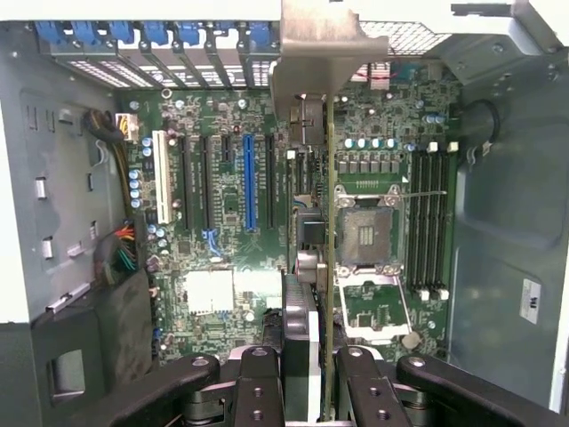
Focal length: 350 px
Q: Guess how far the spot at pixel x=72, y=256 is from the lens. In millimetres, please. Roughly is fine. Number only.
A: 250
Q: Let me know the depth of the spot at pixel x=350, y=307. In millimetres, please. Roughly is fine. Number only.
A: 365
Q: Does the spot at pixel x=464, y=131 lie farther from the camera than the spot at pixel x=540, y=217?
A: yes
